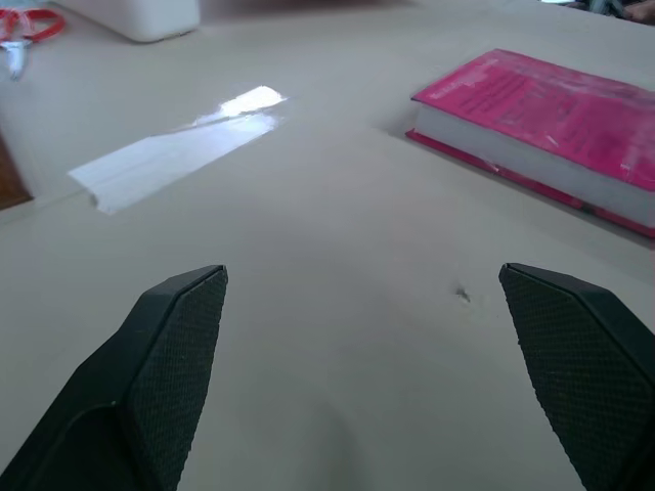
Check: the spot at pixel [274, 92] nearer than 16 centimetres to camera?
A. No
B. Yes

A

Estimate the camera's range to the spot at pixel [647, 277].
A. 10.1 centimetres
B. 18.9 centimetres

B

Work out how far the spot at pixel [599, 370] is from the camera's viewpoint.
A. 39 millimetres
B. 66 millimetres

B

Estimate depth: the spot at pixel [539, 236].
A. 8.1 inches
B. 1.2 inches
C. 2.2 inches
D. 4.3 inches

A

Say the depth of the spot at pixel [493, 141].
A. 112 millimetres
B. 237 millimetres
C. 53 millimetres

B

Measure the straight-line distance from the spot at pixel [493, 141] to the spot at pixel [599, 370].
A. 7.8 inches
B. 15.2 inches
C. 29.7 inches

A

